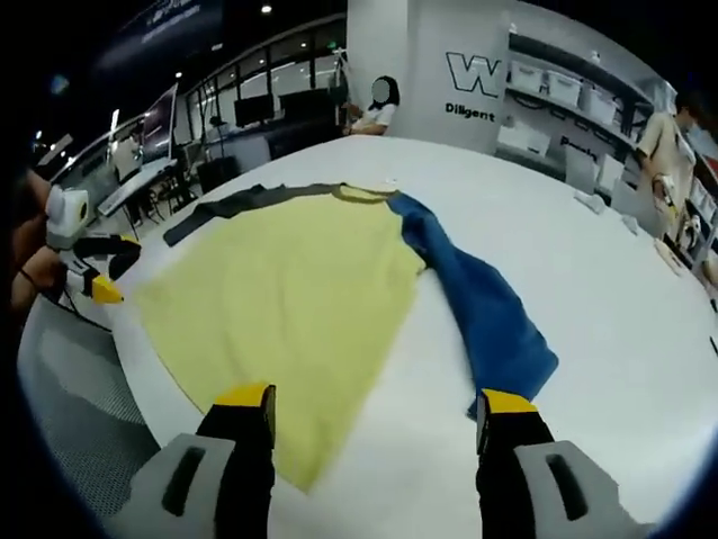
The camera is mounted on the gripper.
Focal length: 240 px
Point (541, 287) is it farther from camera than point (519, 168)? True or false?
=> false
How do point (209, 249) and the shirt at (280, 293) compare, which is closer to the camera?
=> The shirt at (280, 293) is closer.
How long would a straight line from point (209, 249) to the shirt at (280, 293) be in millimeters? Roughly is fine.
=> It comes to 187 mm.
